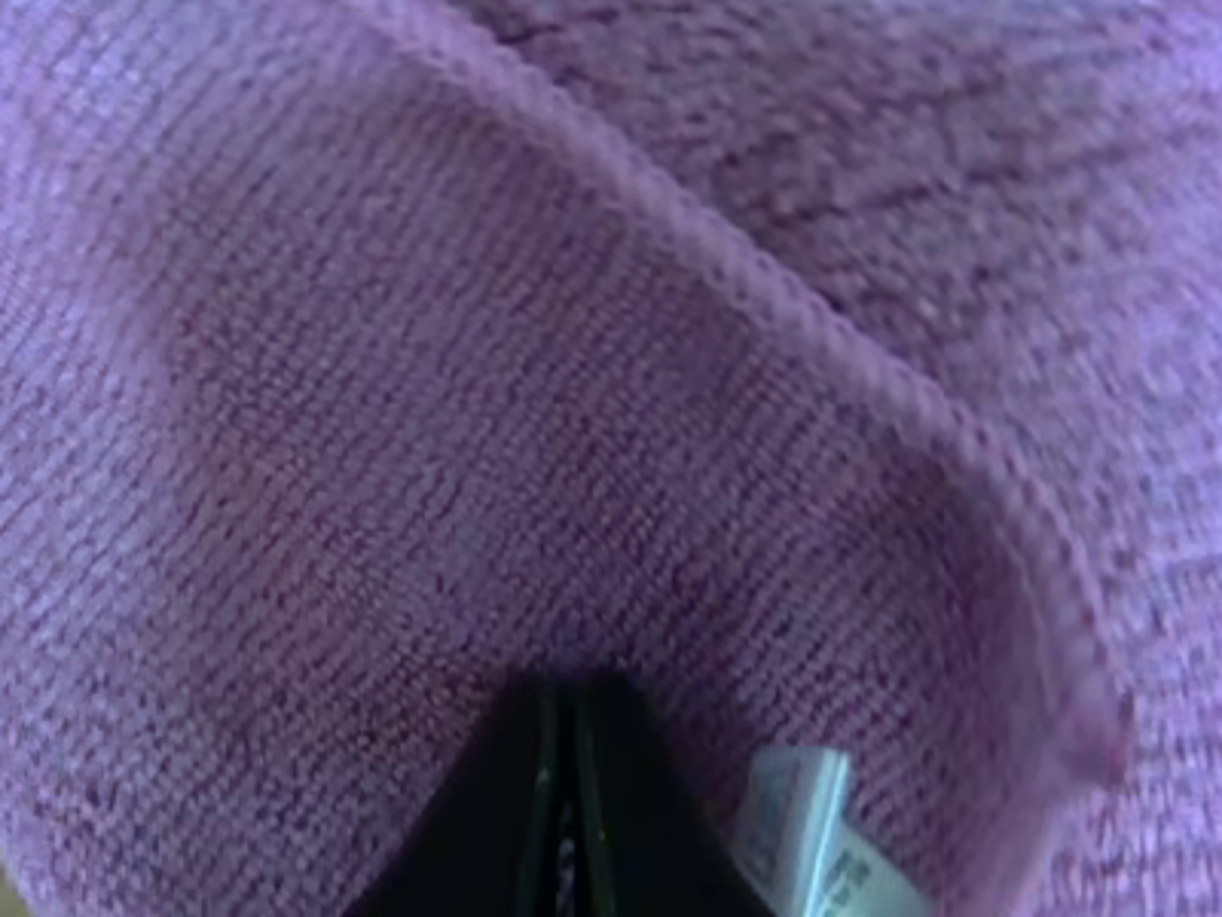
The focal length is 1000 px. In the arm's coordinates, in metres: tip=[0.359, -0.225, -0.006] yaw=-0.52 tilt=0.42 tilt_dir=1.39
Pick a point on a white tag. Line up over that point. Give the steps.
White tag: pixel (826, 842)
Where the gripper would land: (555, 715)
Error right in the picture ≈ 0.026 m
Error up in the picture ≈ -0.009 m
Picture right, in the arm's axes = (cos(yaw), sin(yaw)) = (cos(-0.52), sin(-0.52)) = (0.868, -0.497)
Picture up, in the arm's axes = (-sin(yaw), cos(yaw)) = (0.497, 0.868)
Move = error right × picture right + error up × picture up = 0.026 × (0.868, -0.497) + (-0.009) × (0.497, 0.868) = (0.018, -0.021) m
New position = tip + move = (0.359, -0.225) + (0.018, -0.021) = (0.377, -0.246) m
Distance to move = √(0.018² + (-0.021)²) = 0.028 m
Lined up to begin with (within 0.02 m)? 0.028 ≥ 0.02, so no
